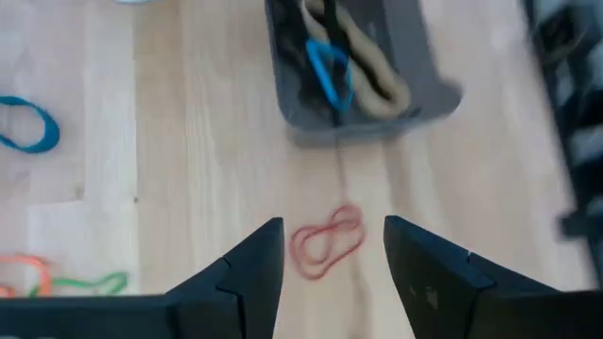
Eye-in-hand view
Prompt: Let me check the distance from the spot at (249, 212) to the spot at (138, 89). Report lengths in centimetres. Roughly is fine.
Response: About 16 centimetres

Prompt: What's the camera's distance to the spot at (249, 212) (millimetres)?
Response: About 278 millimetres

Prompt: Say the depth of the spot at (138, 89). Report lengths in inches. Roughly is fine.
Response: About 11 inches

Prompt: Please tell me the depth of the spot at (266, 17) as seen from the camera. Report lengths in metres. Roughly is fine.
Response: About 0.31 metres

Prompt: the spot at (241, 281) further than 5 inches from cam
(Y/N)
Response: N

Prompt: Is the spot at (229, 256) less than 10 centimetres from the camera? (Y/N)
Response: Y

